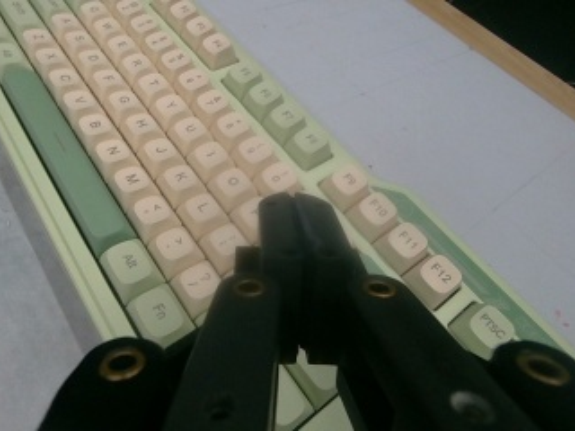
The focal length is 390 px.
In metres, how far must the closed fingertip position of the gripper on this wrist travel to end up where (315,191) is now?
0.076

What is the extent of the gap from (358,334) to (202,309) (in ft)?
0.289

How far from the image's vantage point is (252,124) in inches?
7.95

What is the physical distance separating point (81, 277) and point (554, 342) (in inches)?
7.65

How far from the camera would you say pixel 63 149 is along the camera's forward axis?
6.63 inches

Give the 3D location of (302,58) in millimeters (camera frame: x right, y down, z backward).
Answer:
(11, -121, -301)

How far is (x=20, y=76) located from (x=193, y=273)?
0.141 m

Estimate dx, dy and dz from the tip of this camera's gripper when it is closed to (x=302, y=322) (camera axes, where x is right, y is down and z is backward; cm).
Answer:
(0.2, 1.6, 3.2)

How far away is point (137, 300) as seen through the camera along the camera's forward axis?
0.455 feet

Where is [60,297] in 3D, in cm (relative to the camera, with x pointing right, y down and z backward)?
(-9.7, 3.5, -16.0)

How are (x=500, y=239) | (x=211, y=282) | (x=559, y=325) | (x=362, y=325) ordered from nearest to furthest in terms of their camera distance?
(x=362, y=325) < (x=211, y=282) < (x=559, y=325) < (x=500, y=239)

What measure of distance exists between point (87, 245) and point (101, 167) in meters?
0.037

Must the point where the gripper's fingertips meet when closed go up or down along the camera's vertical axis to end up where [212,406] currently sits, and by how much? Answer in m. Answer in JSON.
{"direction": "down", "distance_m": 0.018}

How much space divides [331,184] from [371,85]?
0.150 metres

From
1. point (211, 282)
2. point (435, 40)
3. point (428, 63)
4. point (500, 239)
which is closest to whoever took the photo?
point (211, 282)

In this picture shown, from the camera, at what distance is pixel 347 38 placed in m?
0.331

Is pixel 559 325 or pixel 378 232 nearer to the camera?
pixel 378 232

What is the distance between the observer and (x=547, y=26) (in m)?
1.428

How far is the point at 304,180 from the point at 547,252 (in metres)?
0.161

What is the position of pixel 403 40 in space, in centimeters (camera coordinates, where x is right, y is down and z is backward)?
(10.1, -15.4, -35.0)

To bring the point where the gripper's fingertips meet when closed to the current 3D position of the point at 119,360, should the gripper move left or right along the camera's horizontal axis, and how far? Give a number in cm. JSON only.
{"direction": "left", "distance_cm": 2.7}

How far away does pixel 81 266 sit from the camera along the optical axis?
14.9cm

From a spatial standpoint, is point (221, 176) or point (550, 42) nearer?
point (221, 176)

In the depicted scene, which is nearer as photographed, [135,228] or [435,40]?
[135,228]

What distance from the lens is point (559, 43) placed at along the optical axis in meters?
1.408

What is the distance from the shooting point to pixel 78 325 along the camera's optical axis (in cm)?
15.5

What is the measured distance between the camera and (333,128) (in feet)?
0.862
